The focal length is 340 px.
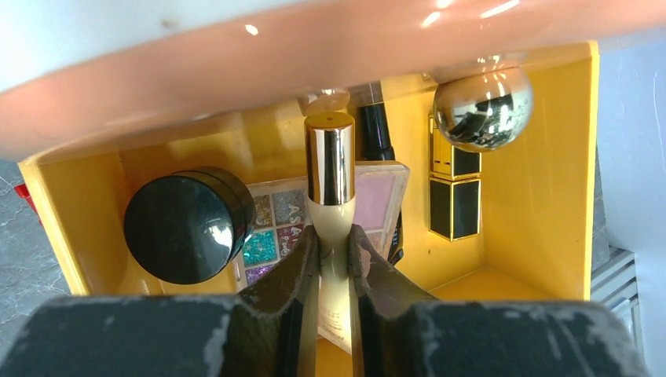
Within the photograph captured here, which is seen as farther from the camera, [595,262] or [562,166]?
[595,262]

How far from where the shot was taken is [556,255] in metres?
0.19

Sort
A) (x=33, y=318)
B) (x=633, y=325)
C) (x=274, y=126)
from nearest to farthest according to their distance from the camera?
(x=33, y=318) < (x=274, y=126) < (x=633, y=325)

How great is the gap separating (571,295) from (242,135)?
20.0cm

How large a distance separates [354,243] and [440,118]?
0.171ft

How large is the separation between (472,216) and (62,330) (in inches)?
8.07

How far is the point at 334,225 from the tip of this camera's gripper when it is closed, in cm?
2.7

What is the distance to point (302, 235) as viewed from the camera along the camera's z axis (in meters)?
0.13

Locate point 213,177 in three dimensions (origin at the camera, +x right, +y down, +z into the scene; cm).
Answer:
(-5.3, -0.5, 14.3)

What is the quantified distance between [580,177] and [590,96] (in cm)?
3.9

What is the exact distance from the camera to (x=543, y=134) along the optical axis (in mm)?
179

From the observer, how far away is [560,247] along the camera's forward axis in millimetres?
188

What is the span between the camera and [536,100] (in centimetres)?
17.8

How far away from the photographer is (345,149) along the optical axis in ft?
0.36

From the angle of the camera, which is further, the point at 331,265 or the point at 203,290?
the point at 203,290

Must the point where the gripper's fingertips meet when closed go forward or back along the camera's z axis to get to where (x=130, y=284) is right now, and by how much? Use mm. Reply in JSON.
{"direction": "back", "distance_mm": 23}

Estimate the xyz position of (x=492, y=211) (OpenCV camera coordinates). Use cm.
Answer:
(10.3, 1.5, 22.6)

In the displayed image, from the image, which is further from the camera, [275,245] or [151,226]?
[275,245]

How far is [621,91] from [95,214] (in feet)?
1.76

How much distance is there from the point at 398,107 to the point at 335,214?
0.328 ft

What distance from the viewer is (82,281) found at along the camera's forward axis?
9.3 centimetres

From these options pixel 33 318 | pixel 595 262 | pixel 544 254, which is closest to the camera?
pixel 33 318

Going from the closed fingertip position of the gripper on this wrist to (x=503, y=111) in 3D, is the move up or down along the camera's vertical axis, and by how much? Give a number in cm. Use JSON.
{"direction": "up", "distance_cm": 3.7}

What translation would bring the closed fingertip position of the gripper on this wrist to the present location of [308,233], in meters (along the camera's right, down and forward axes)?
(-0.009, -0.002, -0.023)

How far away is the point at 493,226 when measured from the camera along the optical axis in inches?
9.01

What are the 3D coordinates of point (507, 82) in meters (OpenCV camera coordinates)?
(0.039, -0.024, 0.077)

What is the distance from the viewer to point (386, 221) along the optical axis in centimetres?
18.1
